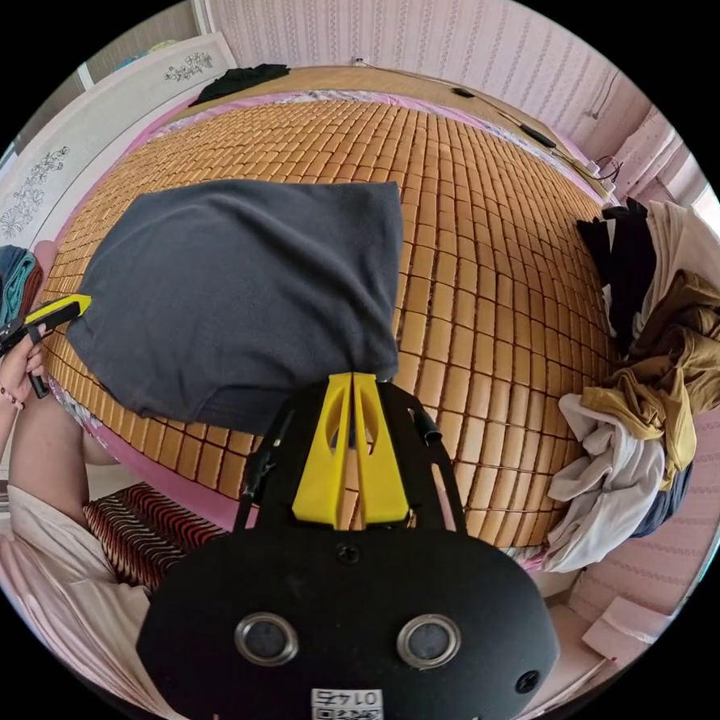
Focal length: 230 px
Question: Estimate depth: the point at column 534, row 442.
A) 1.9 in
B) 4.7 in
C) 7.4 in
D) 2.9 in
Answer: C

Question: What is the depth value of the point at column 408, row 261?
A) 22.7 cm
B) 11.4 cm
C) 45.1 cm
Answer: A

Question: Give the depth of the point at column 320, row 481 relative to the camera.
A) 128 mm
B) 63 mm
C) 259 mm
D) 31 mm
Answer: B

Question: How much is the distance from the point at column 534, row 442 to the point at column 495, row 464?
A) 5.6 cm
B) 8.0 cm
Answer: A

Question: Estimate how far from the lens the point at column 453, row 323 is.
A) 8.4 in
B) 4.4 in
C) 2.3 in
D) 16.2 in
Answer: A

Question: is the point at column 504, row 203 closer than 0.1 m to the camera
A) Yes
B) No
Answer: B

